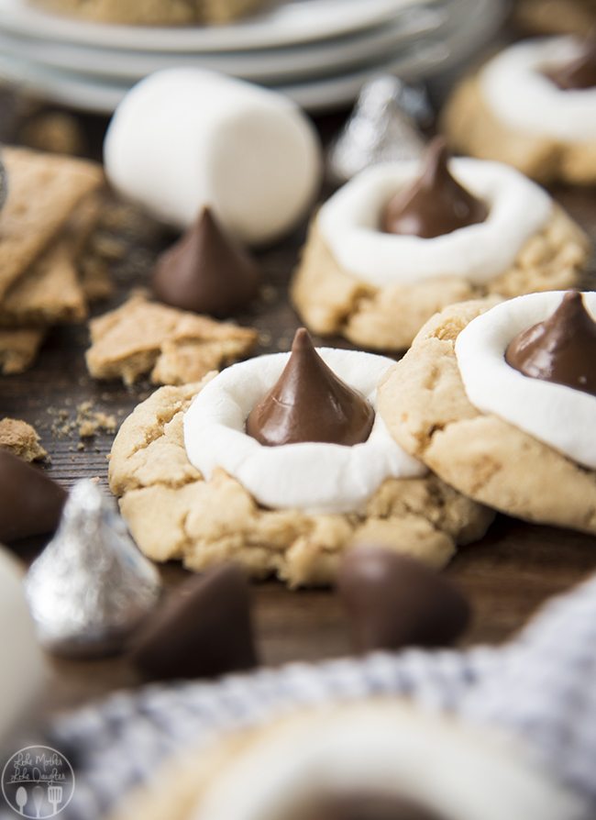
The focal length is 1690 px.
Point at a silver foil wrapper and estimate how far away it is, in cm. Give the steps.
Pixel: (90, 580)
Opposite edges: (84, 655), (97, 486)
Size in pixels = √((97 − 84)² + (655 − 486)²) = 169 px
Physical size ≈ 2.5 cm
Distance from the camera = focal length × physical size ÷ size in pixels = 1690 × 2.5 ÷ 169 = 25.0 cm
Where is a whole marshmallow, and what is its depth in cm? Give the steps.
Pixel: (214, 152)
Opposite edges: (111, 123), (318, 182)
Size in pixels = √((318 − 111)² + (182 − 123)²) = 215 px
Physical size ≈ 4.6 cm
Distance from the camera = focal length × physical size ÷ size in pixels = 1690 × 4.6 ÷ 215 = 36.2 cm
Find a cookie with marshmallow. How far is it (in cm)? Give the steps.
Pixel: (282, 470)
Opposite edges: (112, 453), (491, 514)
Size in pixels = √((491 − 112)² + (514 − 453)²) = 384 px
Physical size ≈ 6.1 cm
Distance from the camera = focal length × physical size ÷ size in pixels = 1690 × 6.1 ÷ 384 = 26.8 cm
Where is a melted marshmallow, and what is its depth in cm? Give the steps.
Pixel: (292, 461)
Opposite edges: (184, 417), (424, 469)
Size in pixels = √((424 − 184)² + (469 − 417)²) = 246 px
Physical size ≈ 3.9 cm
Distance from the camera = focal length × physical size ÷ size in pixels = 1690 × 3.9 ÷ 246 = 26.8 cm
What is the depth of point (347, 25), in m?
0.40
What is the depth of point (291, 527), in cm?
26.1
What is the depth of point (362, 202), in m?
0.34
